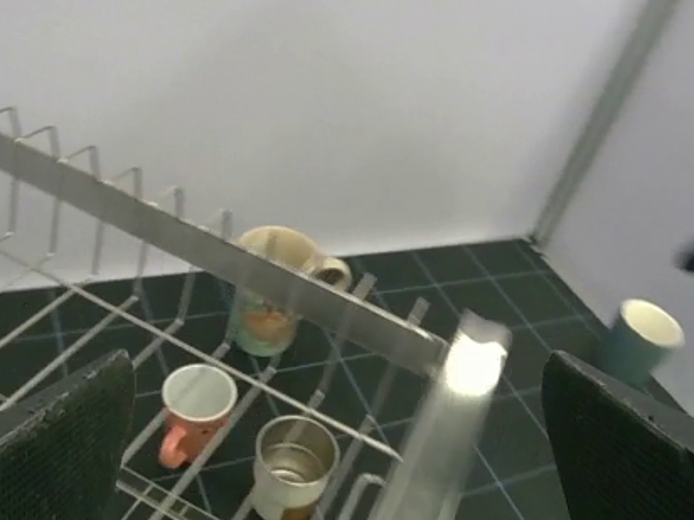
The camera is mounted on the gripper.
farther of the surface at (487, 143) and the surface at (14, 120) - the surface at (487, 143)
